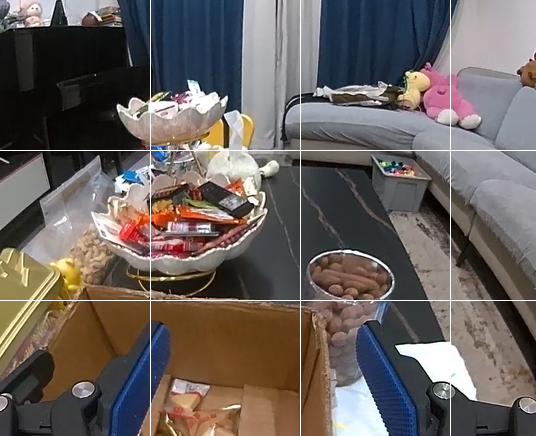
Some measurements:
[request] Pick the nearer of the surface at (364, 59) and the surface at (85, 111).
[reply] surface at (85, 111)
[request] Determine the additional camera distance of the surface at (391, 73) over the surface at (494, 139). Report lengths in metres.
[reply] 0.66
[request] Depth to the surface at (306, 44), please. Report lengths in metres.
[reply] 2.24
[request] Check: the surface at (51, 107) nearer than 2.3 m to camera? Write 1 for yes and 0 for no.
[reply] 1
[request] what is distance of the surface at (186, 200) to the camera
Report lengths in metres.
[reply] 0.52
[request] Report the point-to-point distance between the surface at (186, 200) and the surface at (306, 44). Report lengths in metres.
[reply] 2.20
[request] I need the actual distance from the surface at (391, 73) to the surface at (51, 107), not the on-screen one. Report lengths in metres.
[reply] 2.36
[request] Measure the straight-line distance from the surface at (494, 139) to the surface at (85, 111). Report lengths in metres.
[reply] 2.47
